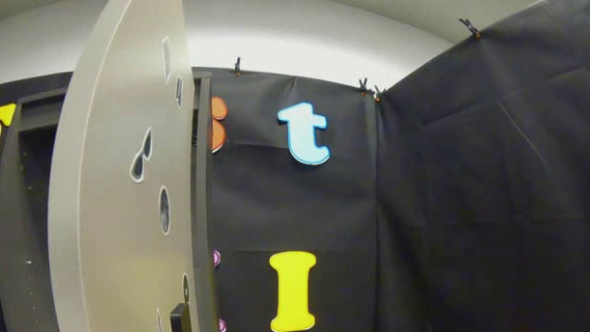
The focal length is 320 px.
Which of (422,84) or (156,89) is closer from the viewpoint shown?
(156,89)

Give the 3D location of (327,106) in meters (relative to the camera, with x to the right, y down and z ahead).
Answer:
(0.125, -0.268, 1.203)

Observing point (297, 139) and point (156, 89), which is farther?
point (297, 139)

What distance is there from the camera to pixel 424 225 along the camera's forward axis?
0.915m

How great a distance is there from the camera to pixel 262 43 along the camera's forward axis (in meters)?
1.219

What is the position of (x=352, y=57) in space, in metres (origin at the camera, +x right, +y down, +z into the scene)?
(0.262, -0.593, 1.370)

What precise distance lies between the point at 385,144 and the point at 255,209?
581 millimetres

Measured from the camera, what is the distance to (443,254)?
2.653 ft

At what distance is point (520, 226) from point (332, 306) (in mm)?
723

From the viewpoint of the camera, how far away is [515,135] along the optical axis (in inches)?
23.86

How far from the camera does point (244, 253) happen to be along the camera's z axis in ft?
3.059

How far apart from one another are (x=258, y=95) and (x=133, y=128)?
0.946 meters

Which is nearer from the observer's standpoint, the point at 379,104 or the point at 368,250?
the point at 368,250

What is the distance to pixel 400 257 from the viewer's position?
100.8 centimetres

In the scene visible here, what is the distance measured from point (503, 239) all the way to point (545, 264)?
141 millimetres

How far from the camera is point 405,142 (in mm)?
1063

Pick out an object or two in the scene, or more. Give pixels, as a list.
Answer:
- open door [122, 215]

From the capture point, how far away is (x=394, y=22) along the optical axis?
5.292ft
